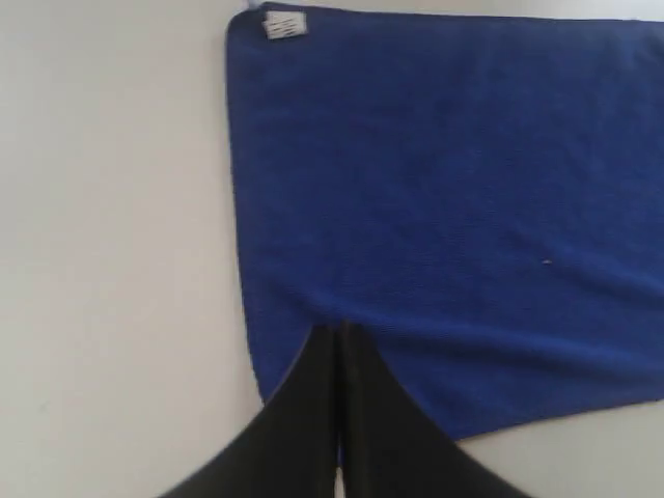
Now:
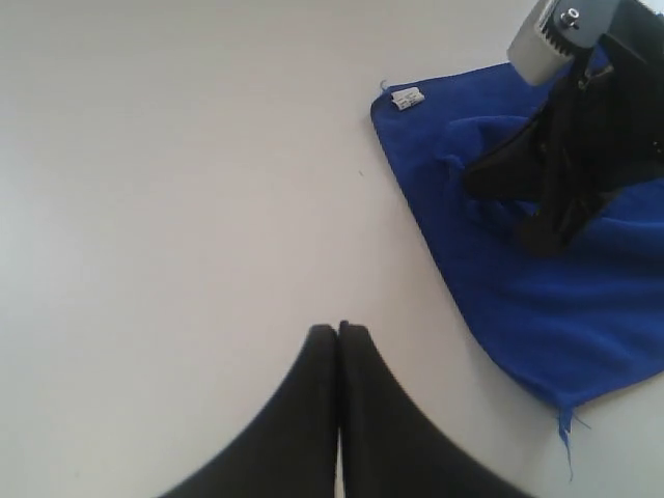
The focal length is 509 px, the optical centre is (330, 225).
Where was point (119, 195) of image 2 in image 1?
[131, 74]
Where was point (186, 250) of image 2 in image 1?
[207, 160]
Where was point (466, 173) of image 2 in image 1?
moved
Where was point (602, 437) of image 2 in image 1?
[619, 444]
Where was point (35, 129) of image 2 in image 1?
out of view
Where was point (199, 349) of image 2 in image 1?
[212, 281]
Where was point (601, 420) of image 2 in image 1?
[621, 427]
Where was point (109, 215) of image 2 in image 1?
[116, 97]
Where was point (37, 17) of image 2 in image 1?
out of view
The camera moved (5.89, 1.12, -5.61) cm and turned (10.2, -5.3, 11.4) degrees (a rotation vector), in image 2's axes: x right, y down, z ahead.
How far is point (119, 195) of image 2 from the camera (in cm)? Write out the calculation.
In image 1: (131, 74)
Lens distortion: small
With the camera's turn undone = (131, 74) rotated by (-10.2, 5.3, -11.4) degrees = (173, 206)
Disparity in x = 173 - 119 = 54 px
Pixels from centre = 173 - 330 = -157 px
Depth = (focal length × move right - pixels from centre × move ahead) / disparity = (509 × 5.89 - (-157) × (-5.61)) / 54 = (2998.01 - 880.77) / 54 = 2117.24 / 54 = 39.2 cm
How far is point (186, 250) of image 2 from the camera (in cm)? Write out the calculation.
In image 1: (207, 160)
Lens distortion: small
With the camera's turn undone = (207, 160) rotated by (-10.2, 5.3, -11.4) degrees = (255, 271)
Disparity in x = 255 - 186 = 69 px
Pixels from centre = 255 - 330 = -75 px
Depth = (focal length × move right - pixels from centre × move ahead) / disparity = (509 × 5.89 - (-75) × (-5.61)) / 69 = (2998.01 - 420.75) / 69 = 2577.26 / 69 = 37.4 cm
